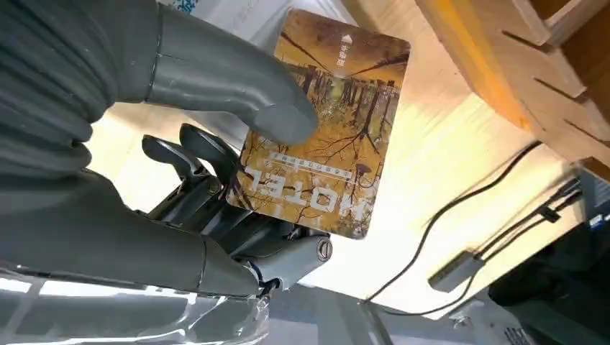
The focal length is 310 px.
Q1. What distance is point (x=564, y=174) from the camera at? Answer in a sentence.
A1. The depth of point (x=564, y=174) is 37.1 centimeters.

Q2. What distance is point (x=493, y=134) from the camera at? Answer in a sentence.
A2. The depth of point (x=493, y=134) is 29.1 centimeters.

Q3. What distance is point (x=503, y=235) from the camera at? Answer in a sentence.
A3. The depth of point (x=503, y=235) is 40.5 centimeters.

Q4. What distance is point (x=581, y=141) from the camera at? Answer in a sentence.
A4. The depth of point (x=581, y=141) is 14.0 centimeters.

Q5. What distance is point (x=447, y=205) from the camera at? Answer in a sentence.
A5. The depth of point (x=447, y=205) is 33.8 centimeters.

Q6. What distance is point (x=487, y=200) from the camera at? Answer in a sentence.
A6. The depth of point (x=487, y=200) is 35.3 centimeters.

